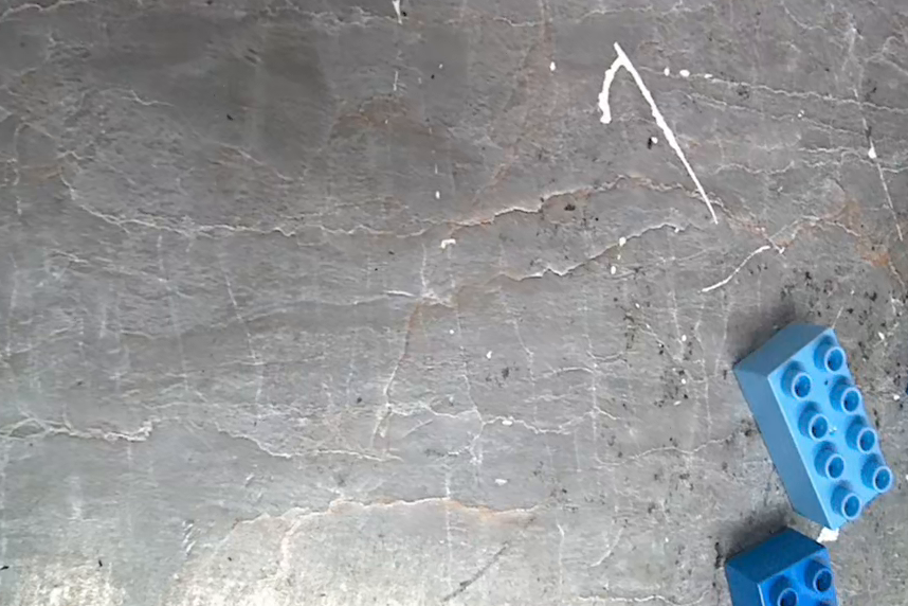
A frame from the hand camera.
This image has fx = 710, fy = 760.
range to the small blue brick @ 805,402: 249 millimetres
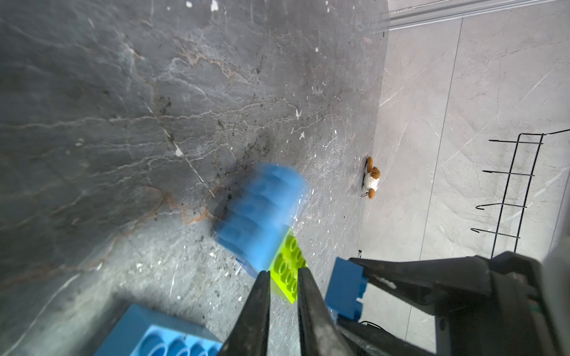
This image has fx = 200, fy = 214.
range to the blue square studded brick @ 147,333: 85 millimetres
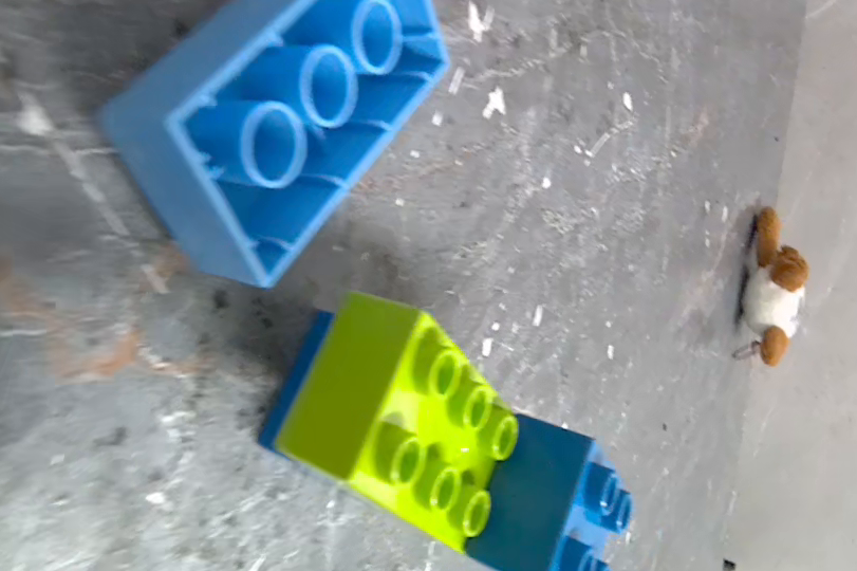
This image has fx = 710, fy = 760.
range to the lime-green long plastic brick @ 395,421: 126 millimetres
